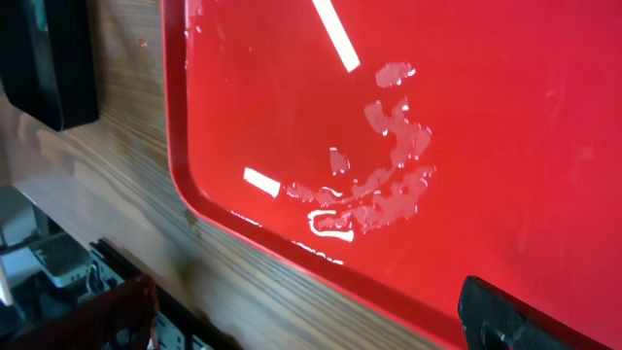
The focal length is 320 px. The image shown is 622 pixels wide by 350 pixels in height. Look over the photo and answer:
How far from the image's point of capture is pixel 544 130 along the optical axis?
156mm

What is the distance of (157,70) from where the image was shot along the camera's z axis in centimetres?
31.3

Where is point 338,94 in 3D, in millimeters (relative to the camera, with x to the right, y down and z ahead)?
(20, -53, 212)

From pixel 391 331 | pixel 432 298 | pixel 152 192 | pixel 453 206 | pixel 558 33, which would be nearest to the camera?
pixel 558 33

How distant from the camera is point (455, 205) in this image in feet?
0.622

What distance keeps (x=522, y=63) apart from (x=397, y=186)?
9.4 centimetres

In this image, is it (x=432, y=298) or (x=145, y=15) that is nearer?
(x=432, y=298)

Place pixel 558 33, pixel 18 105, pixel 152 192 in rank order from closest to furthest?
1. pixel 558 33
2. pixel 152 192
3. pixel 18 105

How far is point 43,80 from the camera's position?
0.461 meters

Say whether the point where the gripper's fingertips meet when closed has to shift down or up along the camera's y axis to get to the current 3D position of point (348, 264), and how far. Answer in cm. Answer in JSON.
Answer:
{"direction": "down", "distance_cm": 3.6}

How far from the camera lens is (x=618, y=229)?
5.93 inches

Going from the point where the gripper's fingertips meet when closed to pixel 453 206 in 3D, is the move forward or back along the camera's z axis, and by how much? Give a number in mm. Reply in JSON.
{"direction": "forward", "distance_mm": 95}

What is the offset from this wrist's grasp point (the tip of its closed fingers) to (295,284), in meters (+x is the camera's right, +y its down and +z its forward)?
(-0.011, 0.066, 0.192)

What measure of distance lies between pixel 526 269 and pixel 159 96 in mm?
340

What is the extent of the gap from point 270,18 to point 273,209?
5.90 inches

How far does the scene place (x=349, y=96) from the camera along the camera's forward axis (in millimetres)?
208

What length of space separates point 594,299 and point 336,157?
0.163 meters

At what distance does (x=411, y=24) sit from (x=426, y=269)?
0.504ft

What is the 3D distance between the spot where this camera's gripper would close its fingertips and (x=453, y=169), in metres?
0.129

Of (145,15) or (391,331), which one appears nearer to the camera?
(391,331)

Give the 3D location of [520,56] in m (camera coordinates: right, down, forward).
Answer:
(0.104, -0.057, 0.153)

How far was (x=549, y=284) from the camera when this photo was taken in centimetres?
17.3

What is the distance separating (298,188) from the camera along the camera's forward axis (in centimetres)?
25.2

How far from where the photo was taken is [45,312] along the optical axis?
1901 mm

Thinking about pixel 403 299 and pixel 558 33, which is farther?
pixel 403 299

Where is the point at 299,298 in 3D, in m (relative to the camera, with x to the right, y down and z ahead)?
(-0.008, 0.115, 0.289)

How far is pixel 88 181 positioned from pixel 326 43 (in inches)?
17.46
